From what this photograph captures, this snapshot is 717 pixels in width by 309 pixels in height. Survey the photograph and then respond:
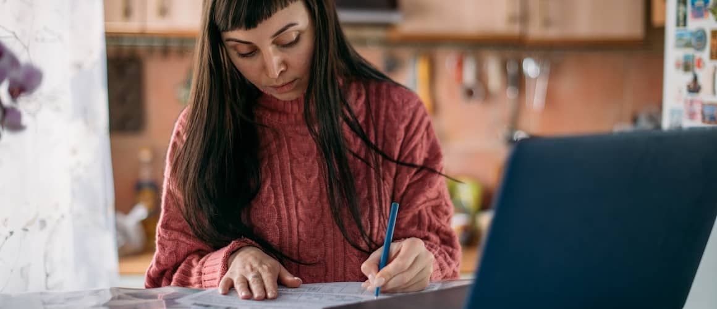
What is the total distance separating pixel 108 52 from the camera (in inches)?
102

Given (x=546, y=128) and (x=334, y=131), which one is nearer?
(x=334, y=131)

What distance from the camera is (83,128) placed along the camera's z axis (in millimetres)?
1338

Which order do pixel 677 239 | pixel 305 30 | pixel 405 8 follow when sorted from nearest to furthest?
pixel 677 239, pixel 305 30, pixel 405 8

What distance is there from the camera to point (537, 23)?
8.55ft

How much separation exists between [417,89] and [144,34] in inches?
42.9

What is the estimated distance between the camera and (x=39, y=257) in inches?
47.1

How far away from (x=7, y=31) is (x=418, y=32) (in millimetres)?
1668

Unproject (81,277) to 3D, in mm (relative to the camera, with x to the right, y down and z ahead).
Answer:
(-561, 248, 1358)

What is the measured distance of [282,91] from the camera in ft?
3.55

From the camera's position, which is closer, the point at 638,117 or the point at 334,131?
the point at 334,131

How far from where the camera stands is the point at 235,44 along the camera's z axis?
1014 millimetres

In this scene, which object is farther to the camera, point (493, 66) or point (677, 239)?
point (493, 66)

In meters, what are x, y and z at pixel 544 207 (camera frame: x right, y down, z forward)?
(0.15, 0.04, 0.54)

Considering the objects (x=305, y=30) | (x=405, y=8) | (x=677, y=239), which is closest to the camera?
(x=677, y=239)

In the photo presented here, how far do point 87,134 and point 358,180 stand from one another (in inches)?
23.0

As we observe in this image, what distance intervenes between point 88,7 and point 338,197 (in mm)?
670

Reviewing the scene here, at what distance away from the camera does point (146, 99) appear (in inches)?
105

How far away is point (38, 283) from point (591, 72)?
240 centimetres

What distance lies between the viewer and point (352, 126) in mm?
1110

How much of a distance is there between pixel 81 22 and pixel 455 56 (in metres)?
1.75

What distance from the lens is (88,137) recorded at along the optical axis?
1.34 meters

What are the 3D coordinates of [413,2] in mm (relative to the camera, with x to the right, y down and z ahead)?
(205, -568, 2512)
